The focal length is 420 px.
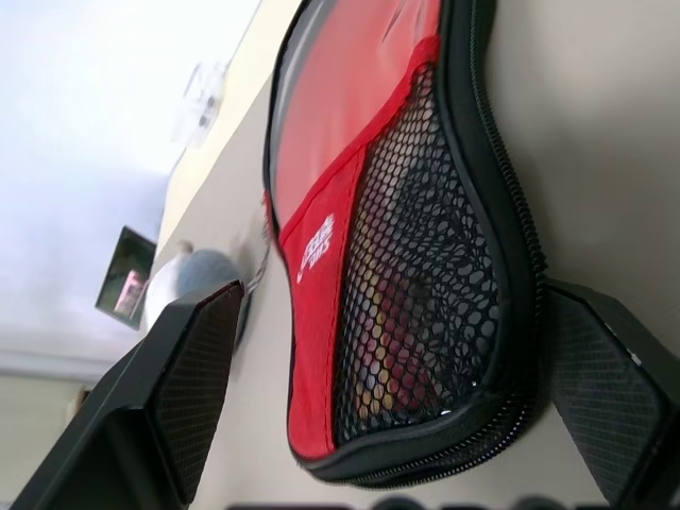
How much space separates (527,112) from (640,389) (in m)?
0.09

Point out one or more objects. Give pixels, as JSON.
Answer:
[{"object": "mesh pocket", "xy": [425, 308]}]

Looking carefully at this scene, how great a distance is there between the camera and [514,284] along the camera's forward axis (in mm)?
84

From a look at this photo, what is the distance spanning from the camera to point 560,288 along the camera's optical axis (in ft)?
0.27

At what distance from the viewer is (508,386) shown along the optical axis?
0.264 ft

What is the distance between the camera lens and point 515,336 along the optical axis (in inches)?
3.23

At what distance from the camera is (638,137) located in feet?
0.33

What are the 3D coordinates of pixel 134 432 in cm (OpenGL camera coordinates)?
(-2.8, -2.5, -5.9)

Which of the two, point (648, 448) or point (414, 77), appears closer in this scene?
point (648, 448)

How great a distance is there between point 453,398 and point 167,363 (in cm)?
5.4

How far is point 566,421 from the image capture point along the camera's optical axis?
8.1 centimetres

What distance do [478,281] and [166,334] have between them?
0.205ft

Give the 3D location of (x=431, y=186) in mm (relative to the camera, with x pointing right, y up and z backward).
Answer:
(26, 18, -110)

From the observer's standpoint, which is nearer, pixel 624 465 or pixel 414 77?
pixel 624 465

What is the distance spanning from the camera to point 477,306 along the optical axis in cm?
8.7

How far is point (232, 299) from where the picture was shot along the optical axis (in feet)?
0.32

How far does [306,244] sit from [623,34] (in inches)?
5.08
